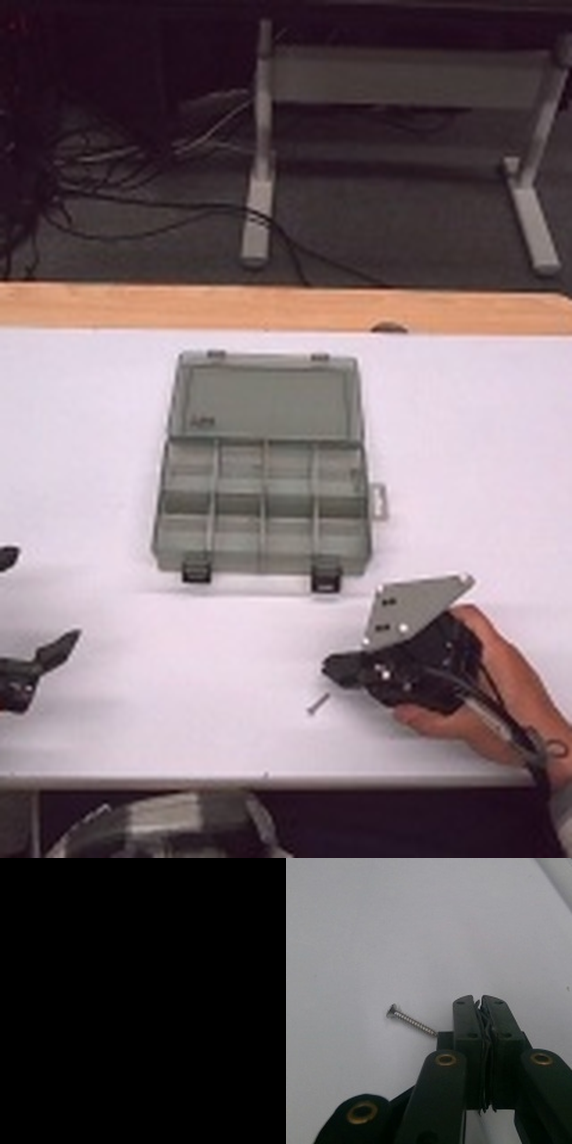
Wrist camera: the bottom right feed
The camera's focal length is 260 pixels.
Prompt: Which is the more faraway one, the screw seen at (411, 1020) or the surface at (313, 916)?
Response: the surface at (313, 916)

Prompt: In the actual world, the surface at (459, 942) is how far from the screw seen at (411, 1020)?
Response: 4.9 centimetres

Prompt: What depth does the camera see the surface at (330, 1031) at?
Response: 11.9 centimetres

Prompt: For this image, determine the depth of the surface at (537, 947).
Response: 12.7 centimetres

